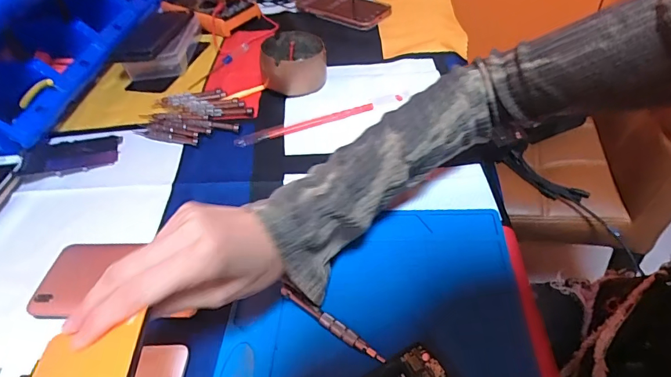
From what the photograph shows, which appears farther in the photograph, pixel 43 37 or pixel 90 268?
pixel 43 37

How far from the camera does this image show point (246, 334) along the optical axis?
32.0 cm

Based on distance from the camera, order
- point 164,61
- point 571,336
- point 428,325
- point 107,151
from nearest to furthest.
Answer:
1. point 428,325
2. point 571,336
3. point 107,151
4. point 164,61

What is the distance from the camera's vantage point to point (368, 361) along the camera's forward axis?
0.957ft

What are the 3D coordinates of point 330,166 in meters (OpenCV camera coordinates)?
(-0.004, -0.017, 0.312)

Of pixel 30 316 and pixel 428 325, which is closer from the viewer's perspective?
pixel 428 325

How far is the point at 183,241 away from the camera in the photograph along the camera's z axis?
0.227 metres

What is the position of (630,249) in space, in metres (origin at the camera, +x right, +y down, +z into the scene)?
(0.552, 0.115, 0.766)

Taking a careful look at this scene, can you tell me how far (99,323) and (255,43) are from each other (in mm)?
526

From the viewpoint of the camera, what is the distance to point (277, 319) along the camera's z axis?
323 millimetres

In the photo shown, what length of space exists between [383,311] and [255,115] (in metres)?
0.304

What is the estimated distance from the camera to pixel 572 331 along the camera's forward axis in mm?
448

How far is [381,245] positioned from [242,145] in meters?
0.219

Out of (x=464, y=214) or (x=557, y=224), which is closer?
(x=464, y=214)

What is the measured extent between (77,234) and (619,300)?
0.568 m

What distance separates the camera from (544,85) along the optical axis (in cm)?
31.3

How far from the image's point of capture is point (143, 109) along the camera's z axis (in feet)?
1.830

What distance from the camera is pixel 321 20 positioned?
0.696 m

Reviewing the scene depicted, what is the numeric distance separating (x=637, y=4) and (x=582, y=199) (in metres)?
0.564

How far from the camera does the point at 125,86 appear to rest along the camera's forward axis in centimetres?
61.2

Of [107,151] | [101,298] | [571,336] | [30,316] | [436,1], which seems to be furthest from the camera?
[436,1]

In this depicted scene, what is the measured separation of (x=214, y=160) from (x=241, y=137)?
0.043 metres

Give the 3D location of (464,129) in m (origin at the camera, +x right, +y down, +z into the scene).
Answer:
(0.111, -0.051, 0.353)
